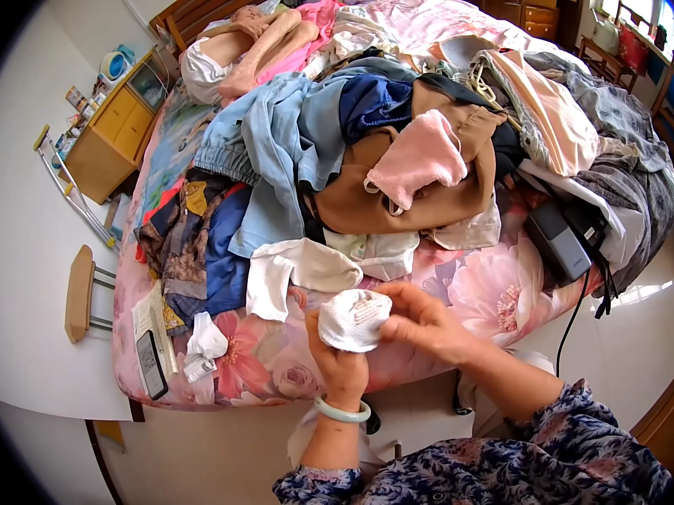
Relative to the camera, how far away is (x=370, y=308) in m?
0.260

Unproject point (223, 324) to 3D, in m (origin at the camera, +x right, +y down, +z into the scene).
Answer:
(-0.215, 0.136, 0.443)

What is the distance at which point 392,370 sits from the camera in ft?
1.104

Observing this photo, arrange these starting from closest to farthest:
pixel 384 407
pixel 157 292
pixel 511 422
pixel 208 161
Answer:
pixel 511 422 < pixel 208 161 < pixel 157 292 < pixel 384 407

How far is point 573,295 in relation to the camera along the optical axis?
0.278 metres

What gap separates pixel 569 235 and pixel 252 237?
1.702 feet

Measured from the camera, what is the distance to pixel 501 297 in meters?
0.312

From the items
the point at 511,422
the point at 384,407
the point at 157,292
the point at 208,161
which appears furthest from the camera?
the point at 384,407

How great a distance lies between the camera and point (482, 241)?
0.347m

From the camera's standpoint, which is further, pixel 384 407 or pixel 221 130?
pixel 384 407

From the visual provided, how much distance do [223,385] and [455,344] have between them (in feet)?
1.301

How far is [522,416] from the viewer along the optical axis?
227 millimetres

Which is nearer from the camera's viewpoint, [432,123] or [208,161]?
[432,123]

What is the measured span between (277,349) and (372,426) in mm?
561

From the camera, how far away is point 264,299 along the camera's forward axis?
415 millimetres

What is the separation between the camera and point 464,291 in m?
0.333

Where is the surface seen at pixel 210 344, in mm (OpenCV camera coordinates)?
(-222, 160, 392)

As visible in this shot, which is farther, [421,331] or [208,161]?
[208,161]

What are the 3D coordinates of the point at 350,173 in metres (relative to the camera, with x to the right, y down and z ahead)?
(0.019, -0.120, 0.377)

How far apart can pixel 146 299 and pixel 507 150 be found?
0.862 metres

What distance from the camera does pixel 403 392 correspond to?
73.3 cm

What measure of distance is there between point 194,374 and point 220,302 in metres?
0.153

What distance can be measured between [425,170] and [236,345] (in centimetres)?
40.8
